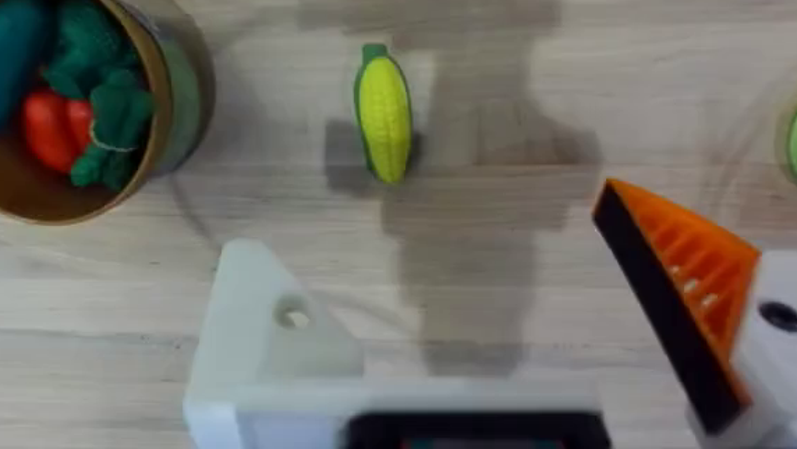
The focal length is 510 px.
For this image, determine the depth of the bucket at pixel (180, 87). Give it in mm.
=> 316 millimetres
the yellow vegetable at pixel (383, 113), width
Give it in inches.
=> 1.5 inches
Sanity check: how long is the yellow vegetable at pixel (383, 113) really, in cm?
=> 9.3 centimetres
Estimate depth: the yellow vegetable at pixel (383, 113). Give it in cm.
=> 32.9 centimetres
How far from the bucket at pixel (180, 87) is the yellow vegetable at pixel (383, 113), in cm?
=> 12.9 centimetres
